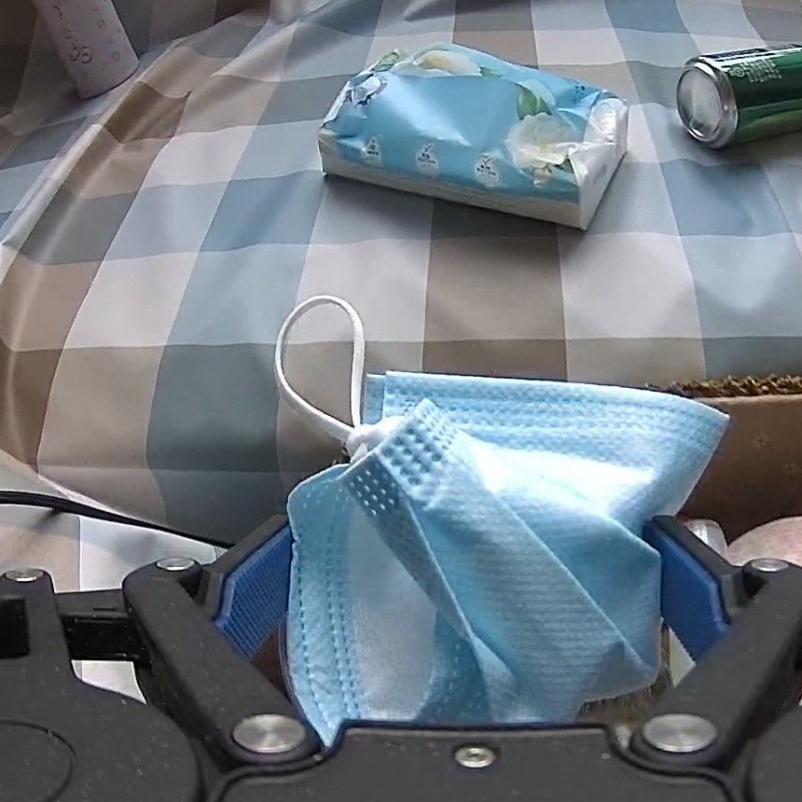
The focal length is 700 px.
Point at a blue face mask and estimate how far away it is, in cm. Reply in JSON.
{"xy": [473, 573], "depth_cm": 11.1}
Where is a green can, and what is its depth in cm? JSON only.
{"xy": [748, 92], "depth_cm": 34.5}
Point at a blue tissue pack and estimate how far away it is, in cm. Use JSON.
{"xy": [452, 122], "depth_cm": 32.2}
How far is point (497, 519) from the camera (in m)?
0.11
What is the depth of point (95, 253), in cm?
34.8
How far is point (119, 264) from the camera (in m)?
0.34
